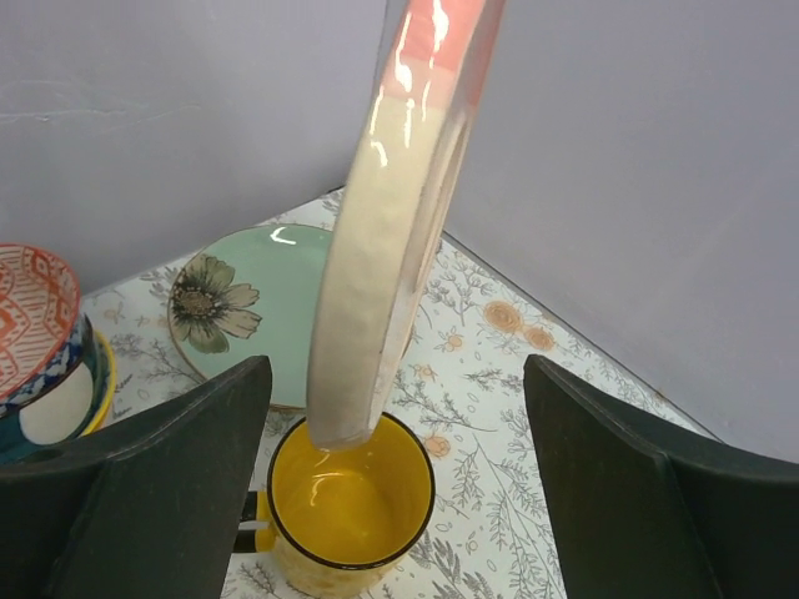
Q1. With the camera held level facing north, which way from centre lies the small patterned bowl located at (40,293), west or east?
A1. West

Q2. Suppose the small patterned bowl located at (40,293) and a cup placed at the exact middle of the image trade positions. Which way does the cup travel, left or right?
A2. Left

